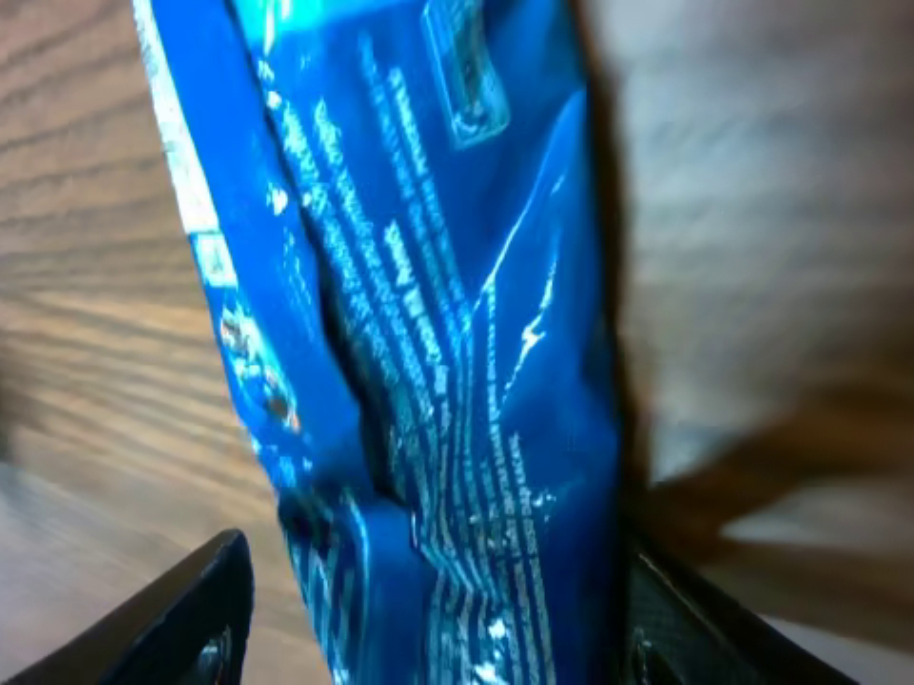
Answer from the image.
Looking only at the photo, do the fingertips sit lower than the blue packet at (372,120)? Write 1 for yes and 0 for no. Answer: 1
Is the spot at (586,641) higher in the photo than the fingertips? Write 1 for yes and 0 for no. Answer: 0
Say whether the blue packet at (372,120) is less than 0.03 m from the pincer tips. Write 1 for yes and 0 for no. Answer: 0
